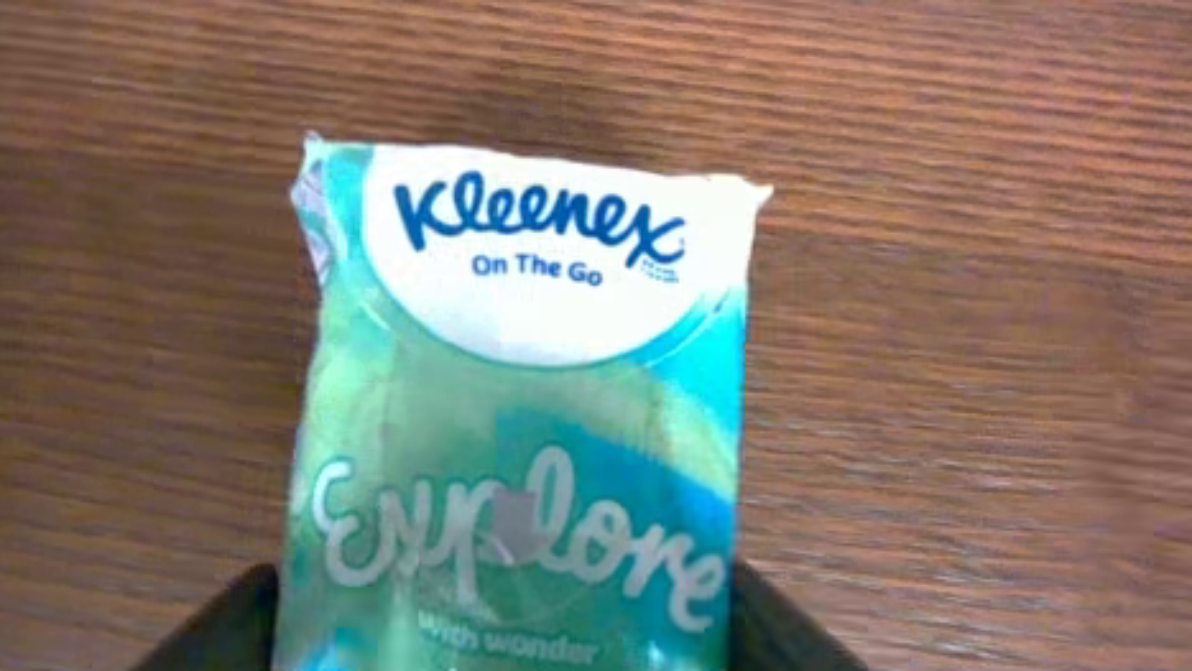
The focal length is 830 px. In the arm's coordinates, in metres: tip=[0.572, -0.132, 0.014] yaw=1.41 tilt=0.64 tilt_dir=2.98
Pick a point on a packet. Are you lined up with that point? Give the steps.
Packet: pixel (504, 631)
Going straight down, the gripper lands at: (494, 606)
Offset right in the picture ≈ 0.001 m
Offset up in the picture ≈ 0.000 m
Picture right, in the arm's axes = (cos(yaw), sin(yaw)) = (cos(1.41), sin(1.41)) = (0.160, 0.987)
Picture up, in the arm's axes = (-sin(yaw), cos(yaw)) = (-0.987, 0.160)
Move = offset right · picture right + offset up · picture up = 0.001 · (0.160, 0.987) + 0.000 · (-0.987, 0.160) = (0.000, 0.001) m
New position = tip + move = (0.572, -0.132) + (0.000, 0.001) = (0.572, -0.131) m
Length of the move = √(0.000² + 0.001²) = 0.001 m
Lined up (within 0.02 m)? 0.001 < 0.02, so yes
